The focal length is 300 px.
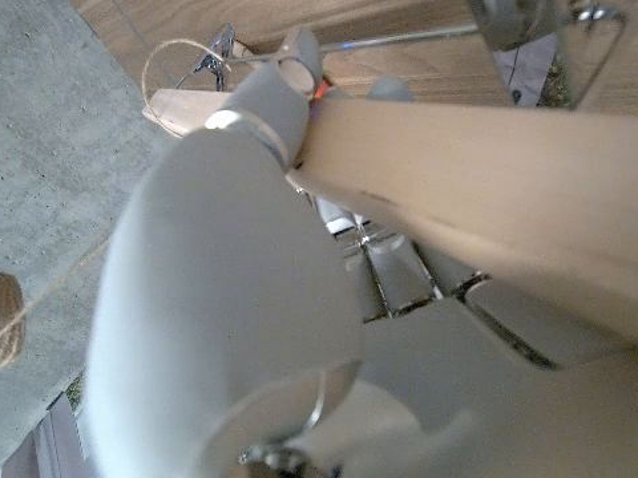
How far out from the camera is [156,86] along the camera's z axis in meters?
0.722

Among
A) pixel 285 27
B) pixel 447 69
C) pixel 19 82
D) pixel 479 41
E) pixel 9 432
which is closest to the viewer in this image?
pixel 479 41

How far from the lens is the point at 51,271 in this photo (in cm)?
74.6

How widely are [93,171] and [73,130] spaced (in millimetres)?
94

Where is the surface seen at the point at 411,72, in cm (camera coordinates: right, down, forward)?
(9.3, -15.5, 30.5)

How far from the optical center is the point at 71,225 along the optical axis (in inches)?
29.61

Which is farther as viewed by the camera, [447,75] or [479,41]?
[447,75]

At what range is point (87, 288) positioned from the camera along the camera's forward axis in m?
0.811

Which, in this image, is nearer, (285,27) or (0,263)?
(285,27)

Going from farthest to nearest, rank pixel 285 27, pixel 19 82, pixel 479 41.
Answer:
pixel 19 82
pixel 285 27
pixel 479 41

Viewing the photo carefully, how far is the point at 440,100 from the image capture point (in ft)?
1.008

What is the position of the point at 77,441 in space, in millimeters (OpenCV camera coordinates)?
(-538, 415, 644)

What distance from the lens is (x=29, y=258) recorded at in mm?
710

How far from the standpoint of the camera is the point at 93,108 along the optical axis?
0.731 meters

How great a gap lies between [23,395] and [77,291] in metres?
0.276

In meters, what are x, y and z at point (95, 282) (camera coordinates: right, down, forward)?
(-0.628, 0.111, 0.820)

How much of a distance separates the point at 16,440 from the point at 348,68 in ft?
3.821

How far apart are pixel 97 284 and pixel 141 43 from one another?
59.6cm

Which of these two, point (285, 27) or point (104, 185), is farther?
point (104, 185)

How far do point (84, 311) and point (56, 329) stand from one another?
0.231 ft

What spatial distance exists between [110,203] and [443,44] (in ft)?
2.848

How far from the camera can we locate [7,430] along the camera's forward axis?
0.756 m

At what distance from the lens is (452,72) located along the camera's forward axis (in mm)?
281
